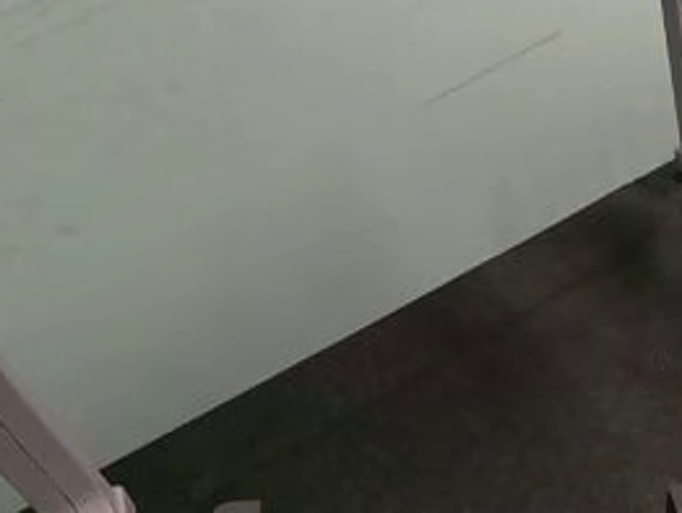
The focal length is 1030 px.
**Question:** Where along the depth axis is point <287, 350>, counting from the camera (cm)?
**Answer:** 78.0 cm

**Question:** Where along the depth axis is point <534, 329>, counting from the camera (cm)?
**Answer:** 38.8 cm

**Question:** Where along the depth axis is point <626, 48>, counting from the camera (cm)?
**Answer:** 76.2 cm

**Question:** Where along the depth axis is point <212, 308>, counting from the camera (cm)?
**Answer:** 75.4 cm

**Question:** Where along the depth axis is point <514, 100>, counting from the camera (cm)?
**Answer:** 75.2 cm

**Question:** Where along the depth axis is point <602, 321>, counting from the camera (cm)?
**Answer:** 37.4 cm

